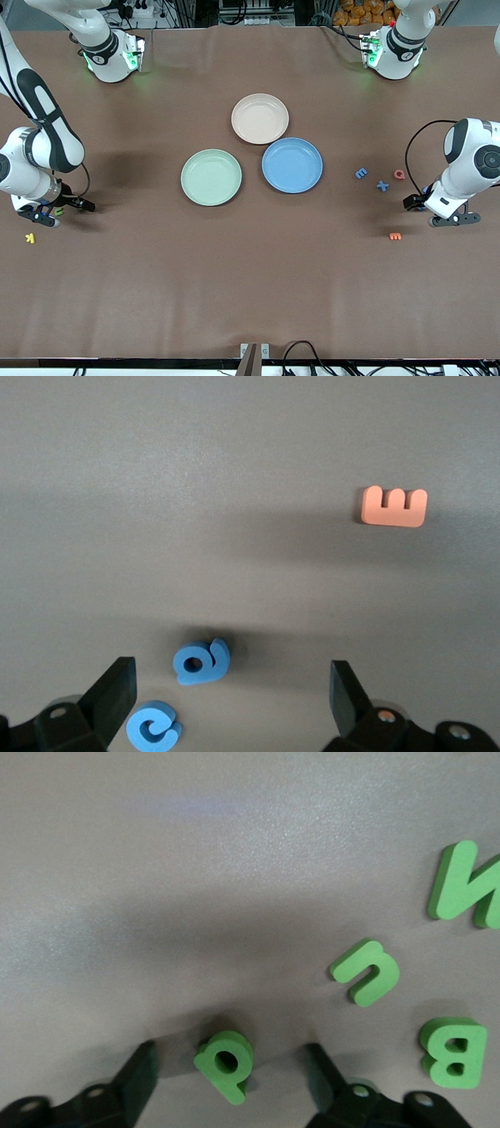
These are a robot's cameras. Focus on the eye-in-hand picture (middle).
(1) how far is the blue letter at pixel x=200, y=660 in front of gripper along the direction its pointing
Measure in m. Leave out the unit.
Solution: 0.030
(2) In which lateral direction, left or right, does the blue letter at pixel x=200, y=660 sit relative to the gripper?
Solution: left
